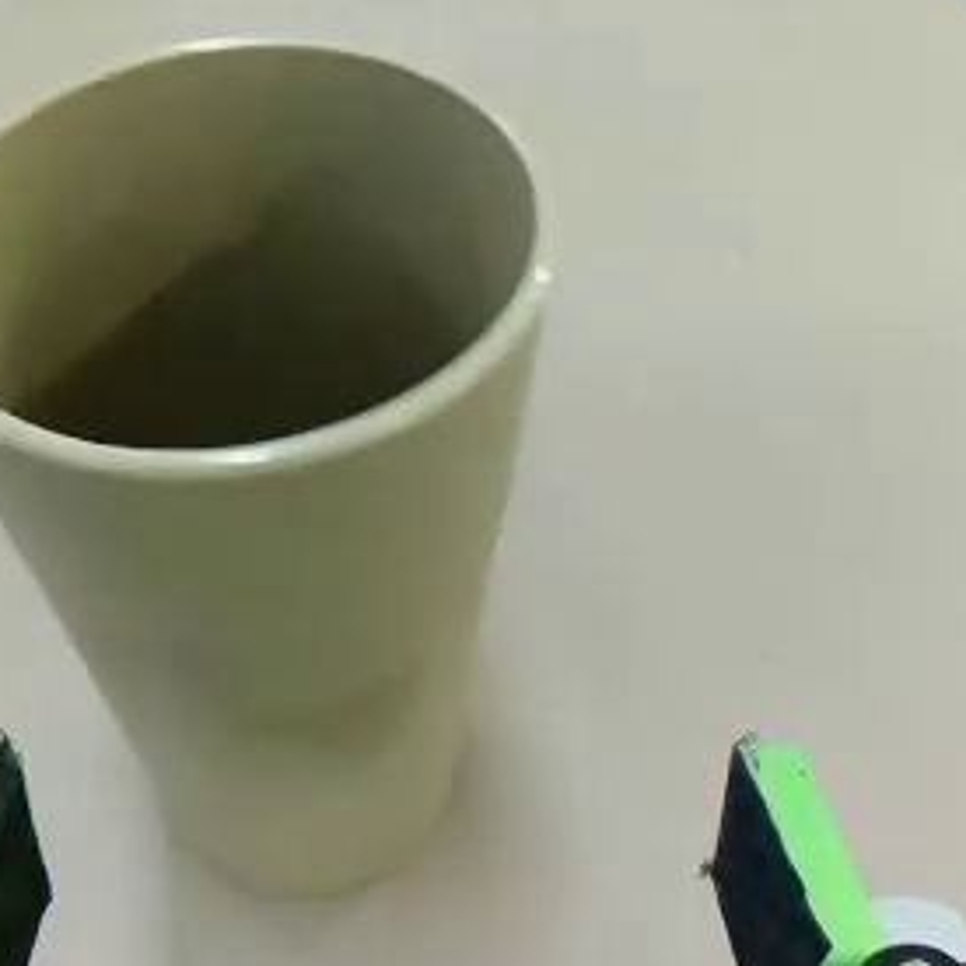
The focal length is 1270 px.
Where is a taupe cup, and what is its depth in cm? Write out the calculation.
Position in the image: (222, 299)
Edges: (141, 757), (269, 48)
Size in the image = sqrt((269 - 141)^2 + (757 - 48)^2) = 720 px
Physical size: about 12.1 cm
Depth = focal length * physical size / size in the image = 1270 * 12.1 / 720 = 21.3 cm
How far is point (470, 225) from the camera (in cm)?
19.1
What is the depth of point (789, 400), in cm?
34.5
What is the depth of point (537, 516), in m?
0.321
